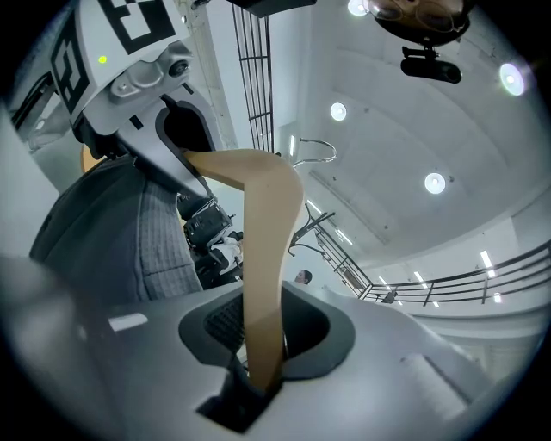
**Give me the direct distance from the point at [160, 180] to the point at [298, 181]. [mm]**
124 millimeters

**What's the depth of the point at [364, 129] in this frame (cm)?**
321.0 centimeters

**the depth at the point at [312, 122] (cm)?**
434.0 centimeters

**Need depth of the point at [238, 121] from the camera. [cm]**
312.5 centimeters

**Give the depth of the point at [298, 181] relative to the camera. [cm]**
11.1 centimeters

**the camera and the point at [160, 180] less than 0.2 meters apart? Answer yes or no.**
yes

